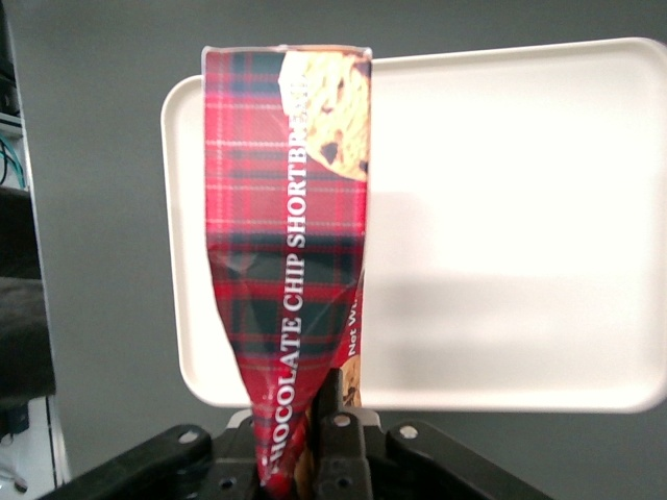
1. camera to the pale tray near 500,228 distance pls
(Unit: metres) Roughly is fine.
0.29 m.
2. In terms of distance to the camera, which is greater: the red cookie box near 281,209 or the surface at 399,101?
The surface at 399,101.
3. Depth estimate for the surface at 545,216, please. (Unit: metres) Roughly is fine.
0.29 m.
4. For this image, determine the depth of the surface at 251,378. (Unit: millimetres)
87 mm.
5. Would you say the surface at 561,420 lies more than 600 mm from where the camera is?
No.
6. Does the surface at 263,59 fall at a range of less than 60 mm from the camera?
No.
